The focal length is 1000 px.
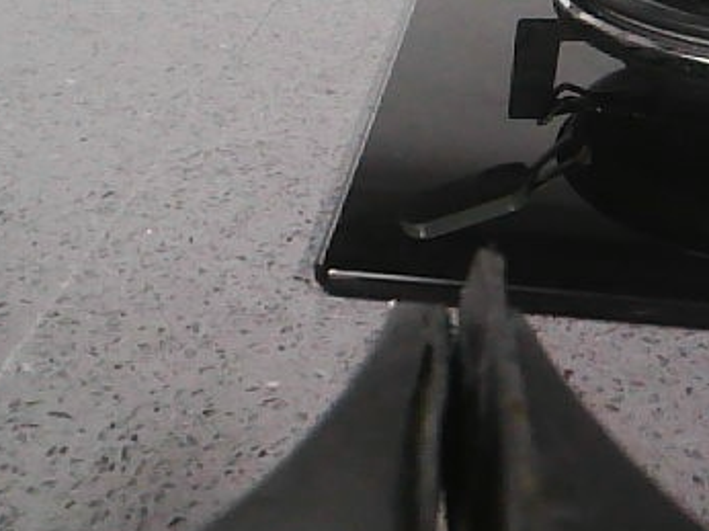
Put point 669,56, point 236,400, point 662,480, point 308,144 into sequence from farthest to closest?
point 669,56, point 308,144, point 236,400, point 662,480

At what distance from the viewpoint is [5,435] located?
0.214 metres

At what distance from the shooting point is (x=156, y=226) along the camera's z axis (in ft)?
0.915

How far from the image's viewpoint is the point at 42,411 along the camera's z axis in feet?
0.721

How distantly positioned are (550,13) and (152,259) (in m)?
0.227

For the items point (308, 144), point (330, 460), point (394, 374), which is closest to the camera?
point (330, 460)

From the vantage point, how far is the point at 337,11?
0.425 meters

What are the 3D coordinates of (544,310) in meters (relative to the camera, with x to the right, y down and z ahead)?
(0.047, 0.011, 0.248)

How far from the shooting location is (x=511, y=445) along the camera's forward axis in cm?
8.8

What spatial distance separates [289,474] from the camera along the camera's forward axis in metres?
0.085

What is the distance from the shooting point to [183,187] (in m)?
0.297

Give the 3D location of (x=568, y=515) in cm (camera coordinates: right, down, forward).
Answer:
(1.6, 1.8, 7.5)

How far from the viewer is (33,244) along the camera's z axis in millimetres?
273

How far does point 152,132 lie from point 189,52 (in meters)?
0.068

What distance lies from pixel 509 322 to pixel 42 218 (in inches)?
7.82

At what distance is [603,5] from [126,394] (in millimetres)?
258

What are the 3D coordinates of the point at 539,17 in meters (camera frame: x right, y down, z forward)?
(0.078, -0.104, 0.411)

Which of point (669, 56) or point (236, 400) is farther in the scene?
point (669, 56)

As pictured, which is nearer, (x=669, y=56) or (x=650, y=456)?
(x=650, y=456)

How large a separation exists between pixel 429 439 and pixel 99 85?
290mm

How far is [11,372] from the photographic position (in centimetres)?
23.0

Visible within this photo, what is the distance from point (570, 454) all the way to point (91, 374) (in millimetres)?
161

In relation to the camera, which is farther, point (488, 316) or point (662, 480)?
point (662, 480)
